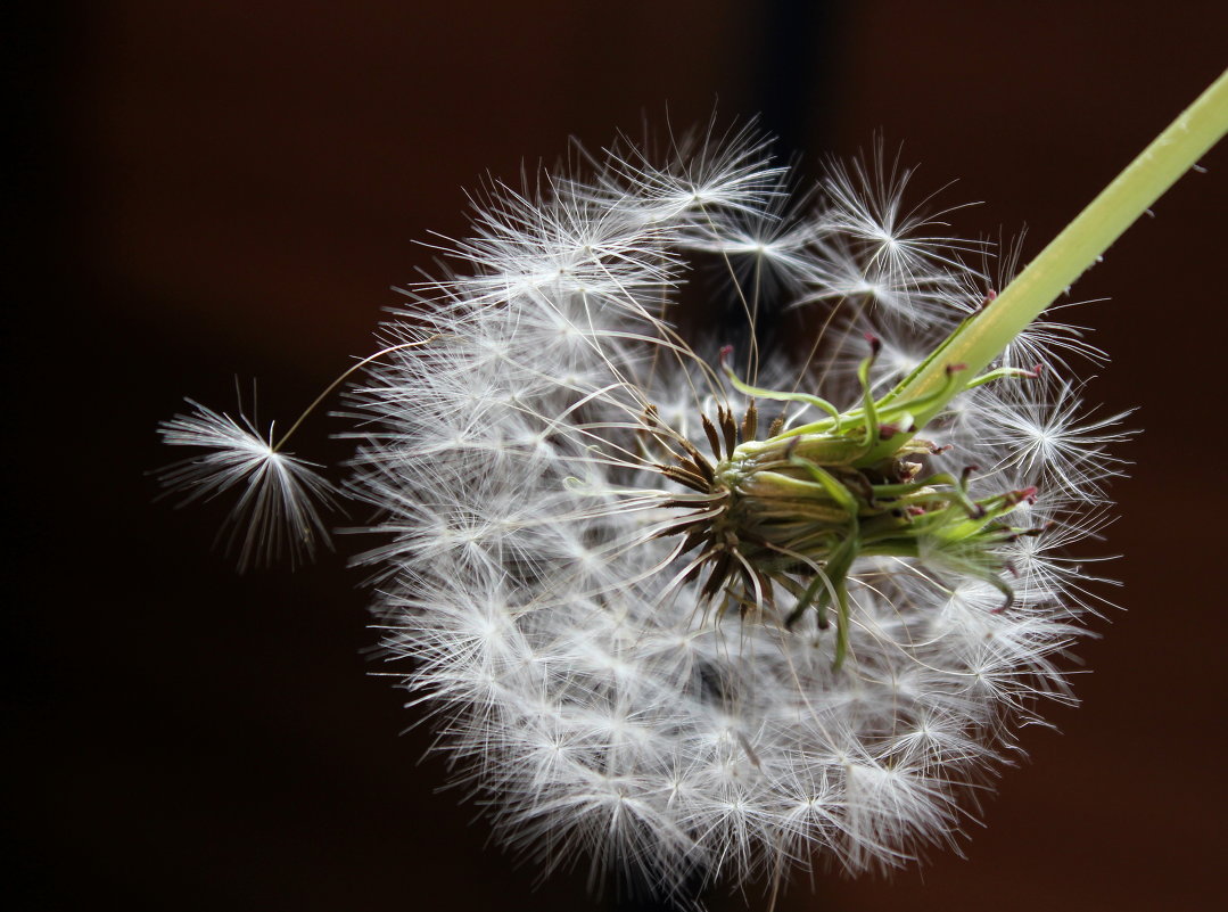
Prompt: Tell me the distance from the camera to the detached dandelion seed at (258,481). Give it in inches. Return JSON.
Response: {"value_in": 3}

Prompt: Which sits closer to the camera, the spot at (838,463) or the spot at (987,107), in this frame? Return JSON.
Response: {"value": "spot at (838,463)"}

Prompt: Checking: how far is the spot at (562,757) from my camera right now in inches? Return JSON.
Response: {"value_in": 3}

